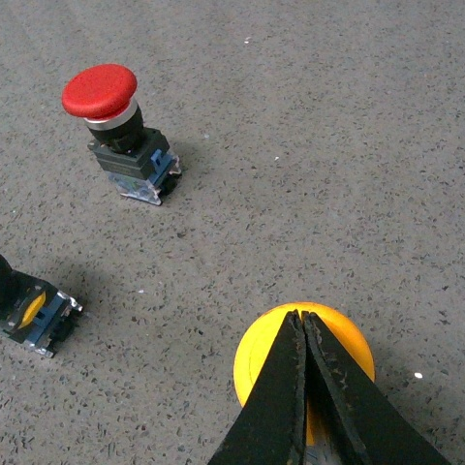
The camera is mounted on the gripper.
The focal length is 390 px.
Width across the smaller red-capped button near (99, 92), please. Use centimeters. 3.4 centimeters.
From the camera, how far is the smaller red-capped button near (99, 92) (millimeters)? 185 millimeters.
